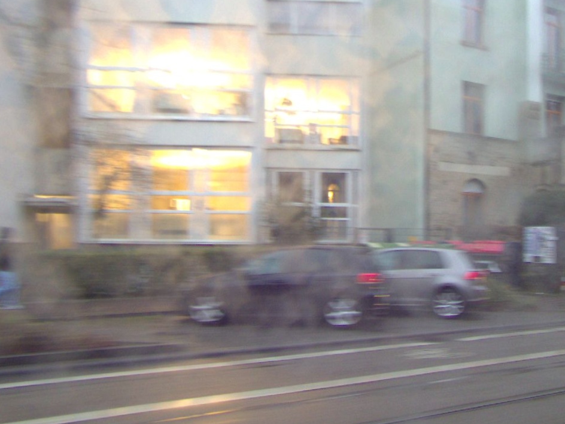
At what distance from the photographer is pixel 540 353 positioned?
25.0ft

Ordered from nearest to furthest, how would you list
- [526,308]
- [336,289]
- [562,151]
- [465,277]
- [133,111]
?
[336,289]
[465,277]
[526,308]
[133,111]
[562,151]

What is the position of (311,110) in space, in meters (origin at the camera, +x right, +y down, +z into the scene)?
(1.22, -3.99, 24.34)

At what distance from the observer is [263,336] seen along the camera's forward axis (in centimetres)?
927

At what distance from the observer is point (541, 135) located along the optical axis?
22.9 meters

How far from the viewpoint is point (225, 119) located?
18.7 metres

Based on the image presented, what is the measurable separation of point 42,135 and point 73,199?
5.77 metres

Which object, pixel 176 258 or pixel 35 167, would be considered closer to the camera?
pixel 176 258

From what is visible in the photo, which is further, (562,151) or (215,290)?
(562,151)

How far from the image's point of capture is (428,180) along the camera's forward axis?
71.1 ft

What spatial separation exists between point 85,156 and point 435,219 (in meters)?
12.6

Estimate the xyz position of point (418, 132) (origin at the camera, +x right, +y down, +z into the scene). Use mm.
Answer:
(4996, -2800, 21506)

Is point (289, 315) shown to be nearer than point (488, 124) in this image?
Yes

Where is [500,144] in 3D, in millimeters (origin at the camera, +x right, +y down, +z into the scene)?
(8791, -2614, 23484)

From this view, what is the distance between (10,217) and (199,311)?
29.3ft

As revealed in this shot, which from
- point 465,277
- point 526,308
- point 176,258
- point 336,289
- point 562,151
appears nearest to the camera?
point 336,289

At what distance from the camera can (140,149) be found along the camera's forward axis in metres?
18.6

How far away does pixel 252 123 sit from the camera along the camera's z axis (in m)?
18.7

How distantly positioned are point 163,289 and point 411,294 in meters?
6.76

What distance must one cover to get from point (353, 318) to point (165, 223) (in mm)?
9855

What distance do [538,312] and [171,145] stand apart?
38.3ft

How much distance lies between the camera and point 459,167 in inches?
888

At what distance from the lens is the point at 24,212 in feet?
60.3
